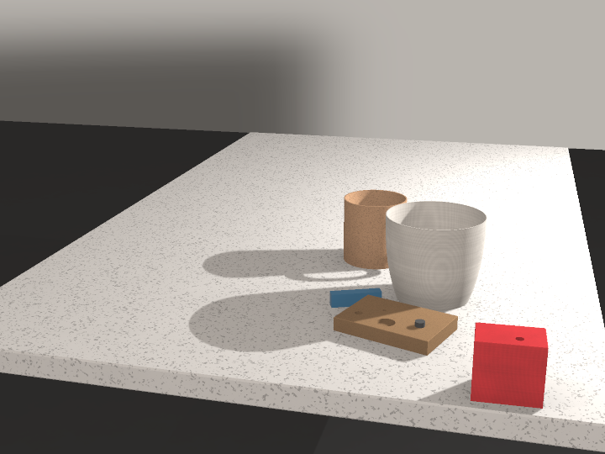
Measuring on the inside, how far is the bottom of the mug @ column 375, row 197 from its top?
roughly 8.9 centimetres

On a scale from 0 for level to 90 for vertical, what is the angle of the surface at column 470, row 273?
roughly 81 deg

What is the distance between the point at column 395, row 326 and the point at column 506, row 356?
roughly 17.4 centimetres

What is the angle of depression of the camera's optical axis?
roughly 18 deg

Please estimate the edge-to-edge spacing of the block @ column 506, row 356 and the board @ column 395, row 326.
roughly 6.6 centimetres

